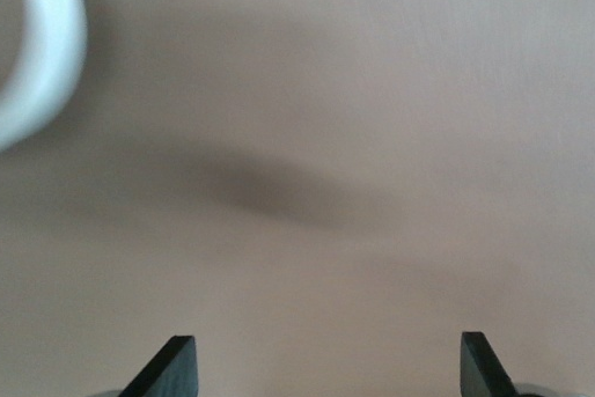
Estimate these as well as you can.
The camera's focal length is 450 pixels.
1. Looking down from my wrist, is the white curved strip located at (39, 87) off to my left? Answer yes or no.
yes
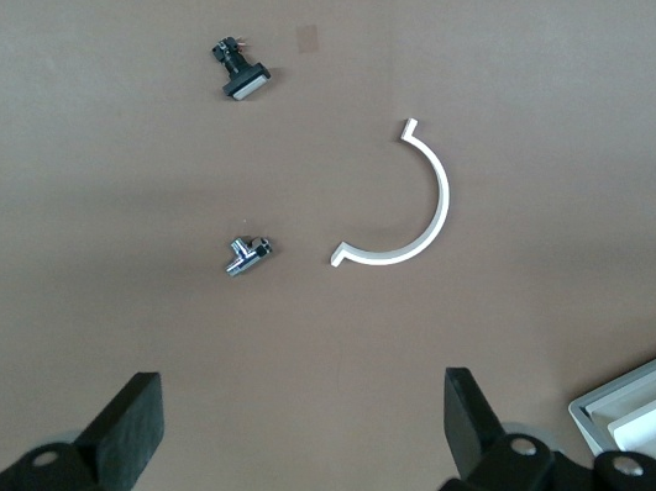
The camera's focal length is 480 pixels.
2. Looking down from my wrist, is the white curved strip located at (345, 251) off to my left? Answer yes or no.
no
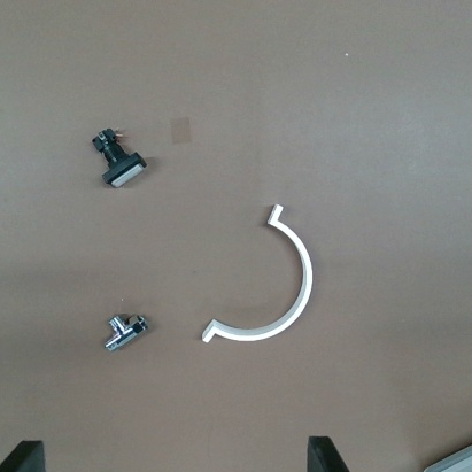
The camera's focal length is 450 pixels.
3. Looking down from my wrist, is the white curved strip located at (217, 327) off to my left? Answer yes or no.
no
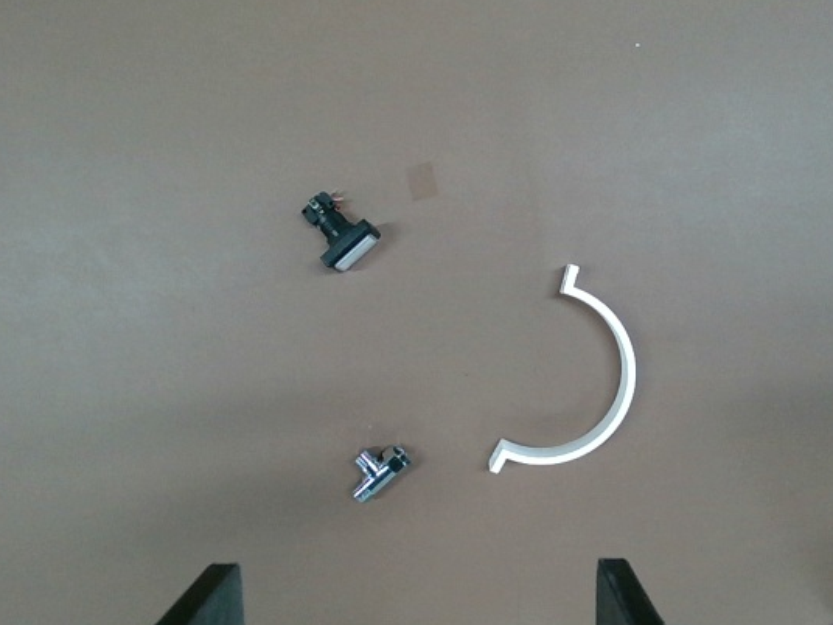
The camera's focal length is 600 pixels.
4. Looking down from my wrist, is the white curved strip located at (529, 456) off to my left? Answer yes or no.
no
